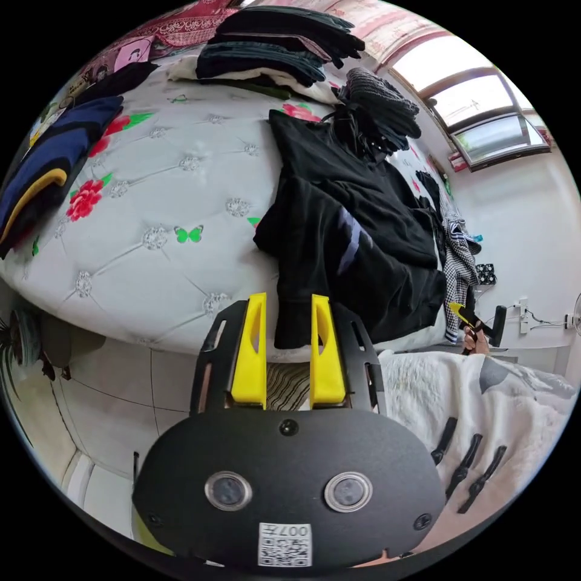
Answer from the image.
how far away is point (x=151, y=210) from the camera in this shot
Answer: roughly 19.4 centimeters
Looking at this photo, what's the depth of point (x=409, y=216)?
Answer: roughly 44.5 centimeters
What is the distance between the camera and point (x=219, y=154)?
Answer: roughly 24.9 centimeters
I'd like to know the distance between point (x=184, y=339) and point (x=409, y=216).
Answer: roughly 66.5 centimeters
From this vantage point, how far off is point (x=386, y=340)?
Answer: roughly 37.5 centimeters
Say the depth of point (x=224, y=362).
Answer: roughly 7.2 centimeters
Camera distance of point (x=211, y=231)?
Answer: roughly 23.8 centimeters
